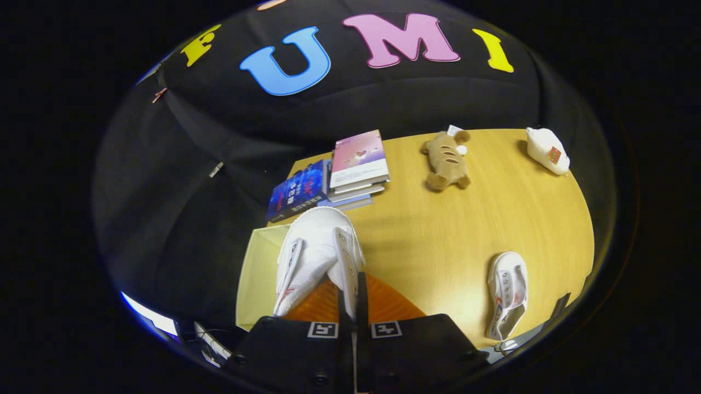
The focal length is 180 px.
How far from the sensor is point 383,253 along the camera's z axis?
0.408m

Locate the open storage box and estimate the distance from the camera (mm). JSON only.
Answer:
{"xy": [258, 273], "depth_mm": 342}

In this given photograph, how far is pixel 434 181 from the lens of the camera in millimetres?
423

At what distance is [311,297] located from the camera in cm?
10.1

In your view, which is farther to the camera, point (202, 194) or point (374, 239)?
point (202, 194)

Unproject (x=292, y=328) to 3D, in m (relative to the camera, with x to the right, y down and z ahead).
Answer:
(-0.029, 0.066, 0.060)

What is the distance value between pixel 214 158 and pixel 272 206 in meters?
0.574

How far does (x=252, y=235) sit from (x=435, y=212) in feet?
1.457

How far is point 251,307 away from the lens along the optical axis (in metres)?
0.286

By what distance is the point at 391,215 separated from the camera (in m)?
0.463

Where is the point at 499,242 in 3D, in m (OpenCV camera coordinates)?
(0.331, 0.101, 0.303)

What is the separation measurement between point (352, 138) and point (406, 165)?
0.218 m

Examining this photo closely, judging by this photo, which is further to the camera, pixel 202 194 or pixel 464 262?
pixel 202 194

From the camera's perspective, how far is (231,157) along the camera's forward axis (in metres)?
0.784

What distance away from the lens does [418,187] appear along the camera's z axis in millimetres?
484

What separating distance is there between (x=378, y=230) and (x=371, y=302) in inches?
14.22

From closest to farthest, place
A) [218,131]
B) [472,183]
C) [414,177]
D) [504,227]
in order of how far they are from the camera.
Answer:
[504,227]
[472,183]
[414,177]
[218,131]

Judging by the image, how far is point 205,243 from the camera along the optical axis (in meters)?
0.643
